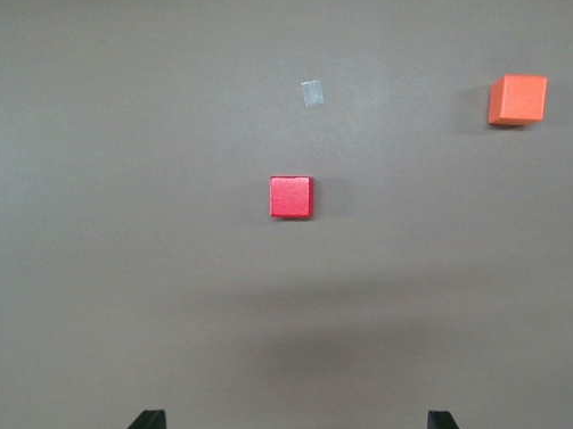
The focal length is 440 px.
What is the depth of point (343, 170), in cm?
57.1
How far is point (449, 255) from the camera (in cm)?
58.6
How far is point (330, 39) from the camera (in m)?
0.54
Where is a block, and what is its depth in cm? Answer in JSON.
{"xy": [516, 95], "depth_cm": 50.2}
